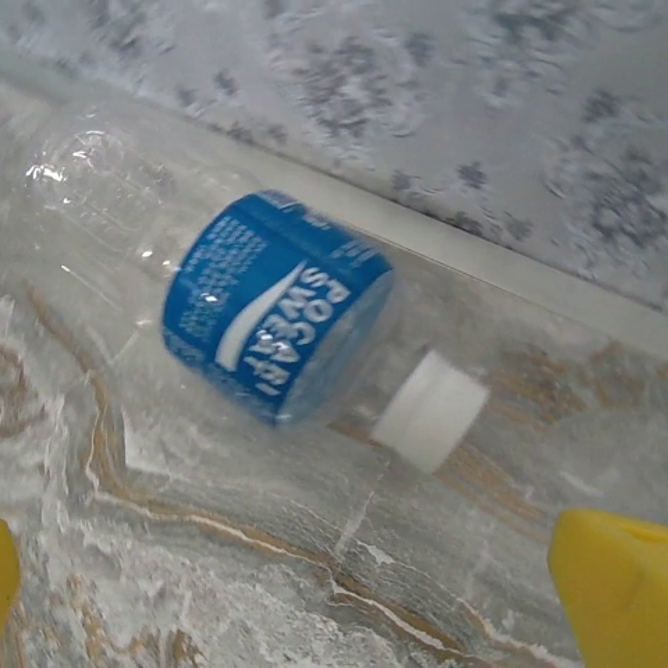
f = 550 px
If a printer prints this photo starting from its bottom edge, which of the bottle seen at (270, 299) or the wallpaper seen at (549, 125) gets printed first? The bottle
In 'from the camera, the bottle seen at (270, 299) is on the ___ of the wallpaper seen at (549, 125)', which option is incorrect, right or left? Right
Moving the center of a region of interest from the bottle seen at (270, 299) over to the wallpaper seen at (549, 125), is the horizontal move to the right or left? Right
